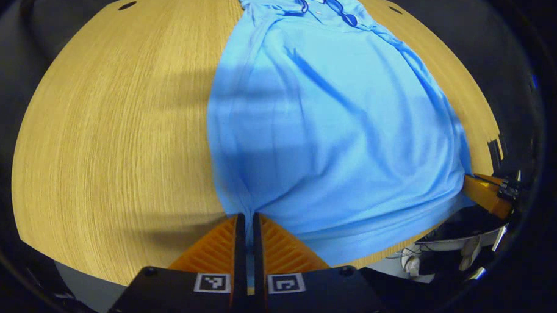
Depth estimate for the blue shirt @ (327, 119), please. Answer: About 7.0 inches
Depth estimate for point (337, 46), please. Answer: About 8.7 inches
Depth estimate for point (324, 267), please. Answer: About 3.4 inches
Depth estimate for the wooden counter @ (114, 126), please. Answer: About 5.7 inches
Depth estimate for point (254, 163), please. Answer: About 6.2 inches
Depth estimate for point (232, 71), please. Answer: About 7.2 inches
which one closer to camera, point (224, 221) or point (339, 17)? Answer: Point (224, 221)
